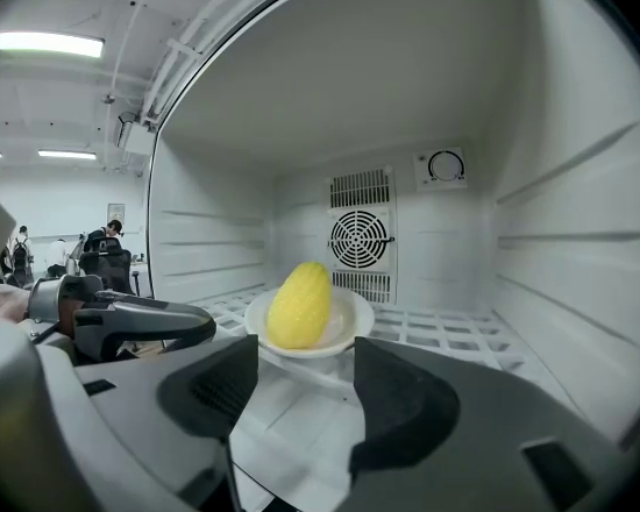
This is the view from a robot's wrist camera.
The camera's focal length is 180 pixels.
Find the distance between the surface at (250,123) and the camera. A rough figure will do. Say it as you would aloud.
Seventeen centimetres.
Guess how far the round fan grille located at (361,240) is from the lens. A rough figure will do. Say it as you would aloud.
Twenty-five centimetres.
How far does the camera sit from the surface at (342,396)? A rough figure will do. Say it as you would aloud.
Twenty-five centimetres.
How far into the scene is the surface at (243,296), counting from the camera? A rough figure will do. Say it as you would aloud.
Twenty-seven centimetres.
